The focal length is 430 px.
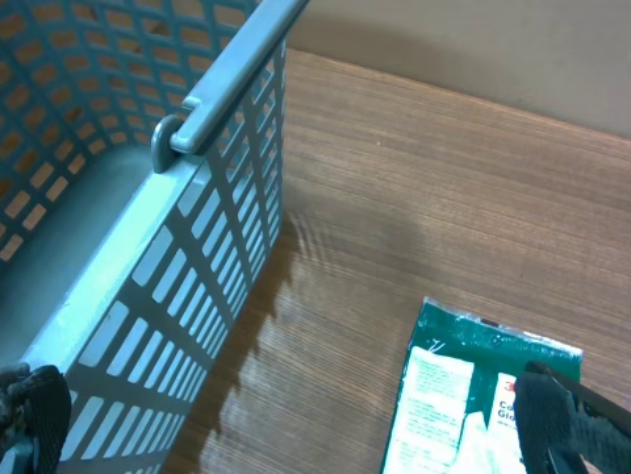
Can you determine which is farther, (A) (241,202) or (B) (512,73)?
(B) (512,73)

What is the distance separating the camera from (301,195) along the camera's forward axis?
0.473 metres

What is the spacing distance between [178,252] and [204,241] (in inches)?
1.29

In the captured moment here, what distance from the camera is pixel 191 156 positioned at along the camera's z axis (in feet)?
0.495

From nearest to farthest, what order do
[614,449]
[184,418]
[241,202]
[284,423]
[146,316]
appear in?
1. [614,449]
2. [146,316]
3. [241,202]
4. [184,418]
5. [284,423]

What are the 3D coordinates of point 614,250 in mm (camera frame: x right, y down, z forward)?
(290, 13, 426)

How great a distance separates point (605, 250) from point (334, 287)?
266 mm

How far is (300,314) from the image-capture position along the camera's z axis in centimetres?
40.9

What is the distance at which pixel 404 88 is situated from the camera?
1.772 feet

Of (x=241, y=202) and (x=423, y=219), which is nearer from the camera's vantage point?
(x=241, y=202)

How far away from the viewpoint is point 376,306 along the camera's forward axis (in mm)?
409

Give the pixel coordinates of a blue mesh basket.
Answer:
(28, 198)

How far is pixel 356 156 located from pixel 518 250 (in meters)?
0.197

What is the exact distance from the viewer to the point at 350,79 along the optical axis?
0.553m

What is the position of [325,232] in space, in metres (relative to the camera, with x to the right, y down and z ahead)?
(0.010, -0.005, 0.450)

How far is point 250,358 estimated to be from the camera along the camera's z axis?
39.0cm

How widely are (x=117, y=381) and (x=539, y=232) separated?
41.3 centimetres

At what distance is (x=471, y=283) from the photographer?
16.40 inches
